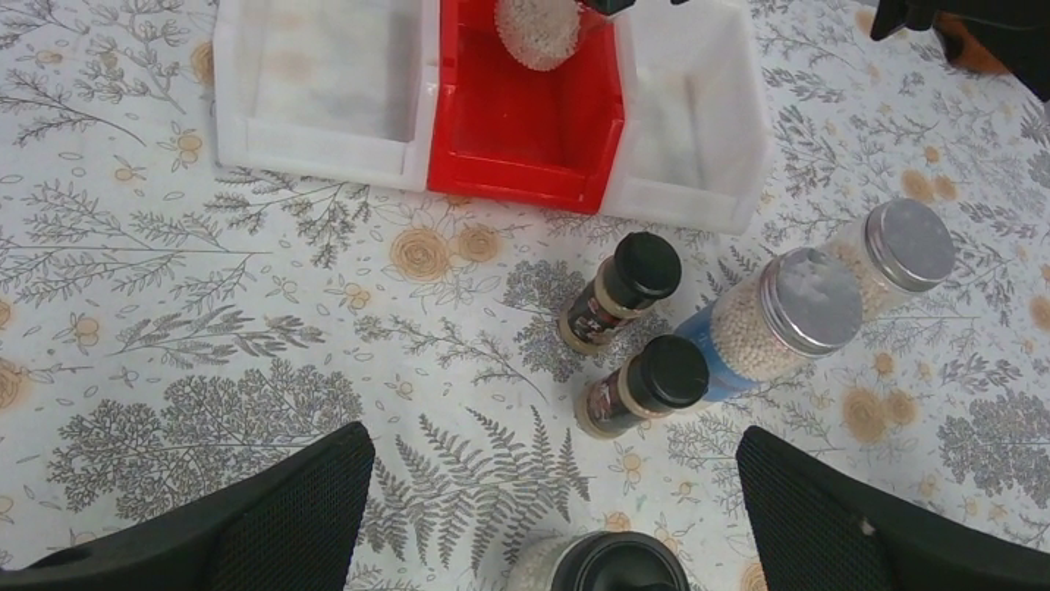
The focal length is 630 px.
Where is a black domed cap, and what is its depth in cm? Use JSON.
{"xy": [643, 277], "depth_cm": 34.7}
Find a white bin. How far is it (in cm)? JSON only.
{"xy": [323, 62], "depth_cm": 43.9}
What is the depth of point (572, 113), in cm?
46.9
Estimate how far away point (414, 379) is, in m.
0.395
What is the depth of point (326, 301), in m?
0.392
